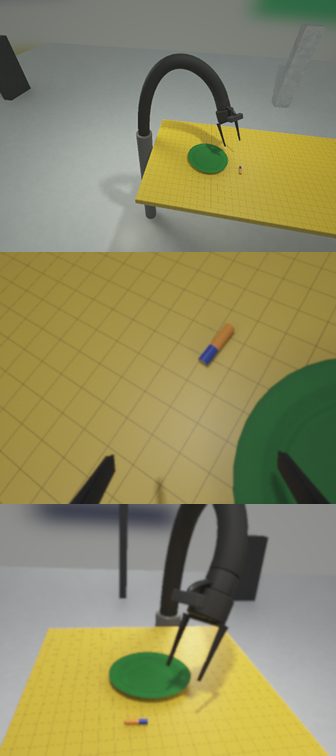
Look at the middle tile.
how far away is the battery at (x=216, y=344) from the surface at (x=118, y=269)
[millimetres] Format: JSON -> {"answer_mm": 153}
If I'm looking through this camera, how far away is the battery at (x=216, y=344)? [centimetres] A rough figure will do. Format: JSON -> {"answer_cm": 23}
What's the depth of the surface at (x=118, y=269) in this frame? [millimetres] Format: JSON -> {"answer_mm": 294}
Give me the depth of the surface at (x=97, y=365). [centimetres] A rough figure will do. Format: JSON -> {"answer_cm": 26}
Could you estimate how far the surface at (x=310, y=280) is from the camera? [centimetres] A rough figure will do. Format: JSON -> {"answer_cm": 24}
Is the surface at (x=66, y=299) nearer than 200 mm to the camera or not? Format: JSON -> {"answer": false}
